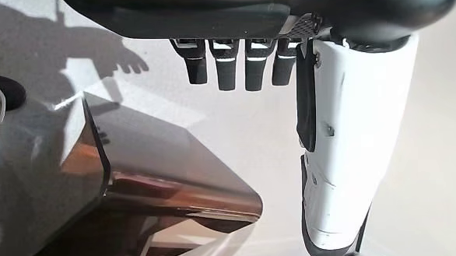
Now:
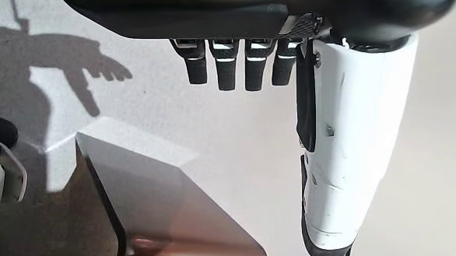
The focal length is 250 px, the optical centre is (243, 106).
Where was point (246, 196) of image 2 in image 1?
[256, 159]
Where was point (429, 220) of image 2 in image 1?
[451, 187]
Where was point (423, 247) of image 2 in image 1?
[443, 213]
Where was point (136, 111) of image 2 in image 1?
[139, 72]
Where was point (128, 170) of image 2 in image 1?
[129, 123]
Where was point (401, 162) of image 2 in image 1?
[422, 128]
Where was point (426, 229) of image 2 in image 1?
[446, 195]
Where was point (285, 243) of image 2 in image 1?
[298, 206]
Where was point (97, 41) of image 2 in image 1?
hidden
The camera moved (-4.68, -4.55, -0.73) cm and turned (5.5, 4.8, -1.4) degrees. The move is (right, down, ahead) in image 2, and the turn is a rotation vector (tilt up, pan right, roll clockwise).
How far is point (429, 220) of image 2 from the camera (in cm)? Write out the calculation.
In image 1: (451, 187)
Lens distortion: small
With the camera's turn undone = (451, 187) rotated by (-5.5, -4.8, 1.4) degrees = (422, 213)
Shift in x = 422 - 429 = -7 px, too small to triangulate
Estimated depth ≈ 141.9 cm
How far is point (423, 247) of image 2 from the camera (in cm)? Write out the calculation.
In image 1: (443, 213)
Lens distortion: small
With the camera's turn undone = (443, 213) rotated by (-5.5, -4.8, 1.4) degrees = (416, 240)
Shift in x = 416 - 423 = -7 px, too small to triangulate
Estimated depth ≈ 142.2 cm
